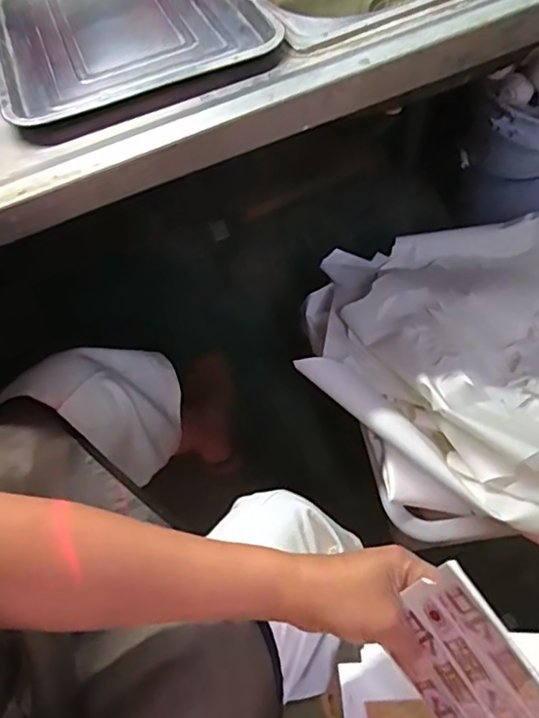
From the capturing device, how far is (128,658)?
430 mm

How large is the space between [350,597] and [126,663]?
172 millimetres

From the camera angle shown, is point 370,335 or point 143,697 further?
point 370,335

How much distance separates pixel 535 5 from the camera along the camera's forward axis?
549 mm

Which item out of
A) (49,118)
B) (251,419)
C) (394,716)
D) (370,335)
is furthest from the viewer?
(251,419)

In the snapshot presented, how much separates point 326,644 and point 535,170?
33.74 inches

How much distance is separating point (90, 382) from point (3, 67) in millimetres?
358

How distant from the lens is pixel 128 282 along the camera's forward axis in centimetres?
133.1

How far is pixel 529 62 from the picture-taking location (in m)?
0.938

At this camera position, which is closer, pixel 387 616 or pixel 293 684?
pixel 387 616

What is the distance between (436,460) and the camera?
696 mm

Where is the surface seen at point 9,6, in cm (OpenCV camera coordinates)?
(-34.3, -46.6, 70.1)

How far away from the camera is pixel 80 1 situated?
670mm

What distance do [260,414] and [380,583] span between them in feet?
2.540

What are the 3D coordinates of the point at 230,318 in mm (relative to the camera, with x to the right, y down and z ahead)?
(-91, -97, 1317)

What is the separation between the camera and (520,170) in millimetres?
1017

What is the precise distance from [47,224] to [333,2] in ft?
1.706

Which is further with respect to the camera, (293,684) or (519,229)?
(519,229)

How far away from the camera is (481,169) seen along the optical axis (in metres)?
1.077

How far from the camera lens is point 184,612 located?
380 mm

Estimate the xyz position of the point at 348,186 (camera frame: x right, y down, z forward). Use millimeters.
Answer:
(196, -433, 1407)

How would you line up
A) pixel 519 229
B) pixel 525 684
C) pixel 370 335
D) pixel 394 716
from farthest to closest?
1. pixel 519 229
2. pixel 370 335
3. pixel 394 716
4. pixel 525 684

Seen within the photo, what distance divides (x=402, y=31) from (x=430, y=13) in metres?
0.035
